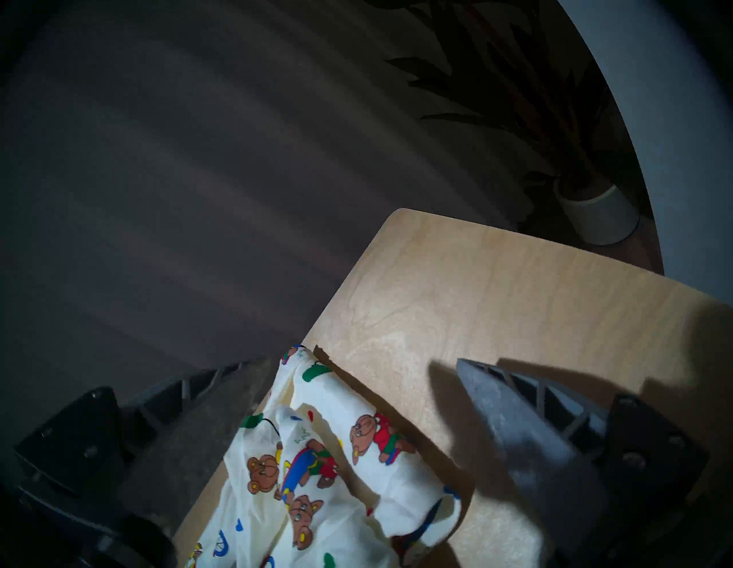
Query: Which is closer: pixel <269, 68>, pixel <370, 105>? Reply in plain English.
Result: Should be pixel <269, 68>.
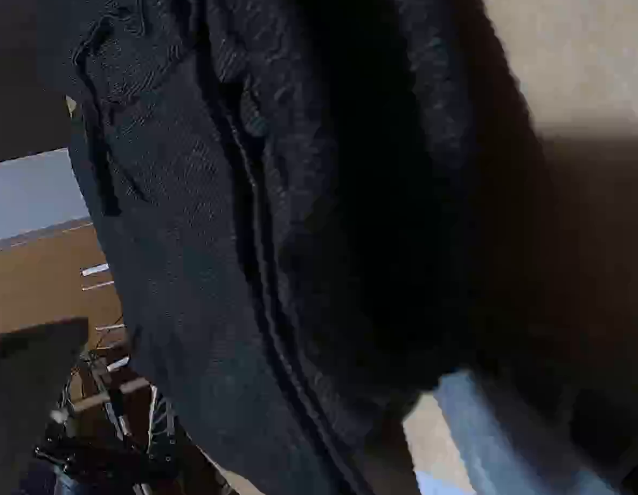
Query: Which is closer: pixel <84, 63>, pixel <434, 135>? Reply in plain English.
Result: Should be pixel <434, 135>.
